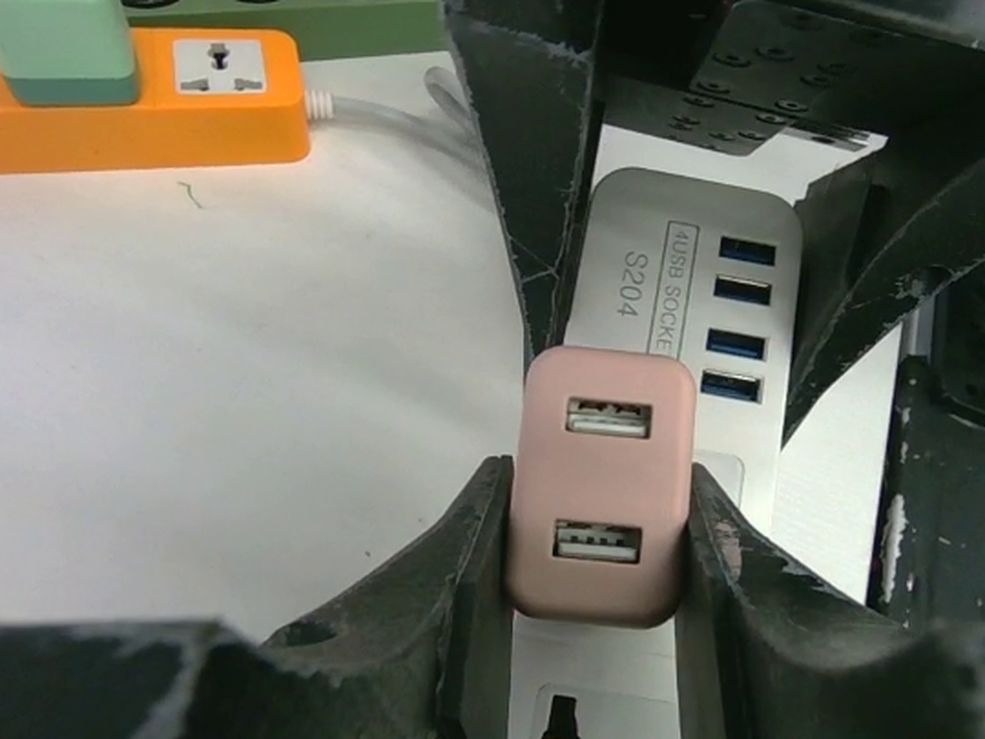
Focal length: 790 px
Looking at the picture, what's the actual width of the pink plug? 2.5 cm
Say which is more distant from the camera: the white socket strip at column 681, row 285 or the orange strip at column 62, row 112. the orange strip
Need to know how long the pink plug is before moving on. 3.9 cm
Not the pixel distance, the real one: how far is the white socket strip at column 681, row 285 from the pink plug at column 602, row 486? 6.9 cm
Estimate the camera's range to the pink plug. 11.2 cm
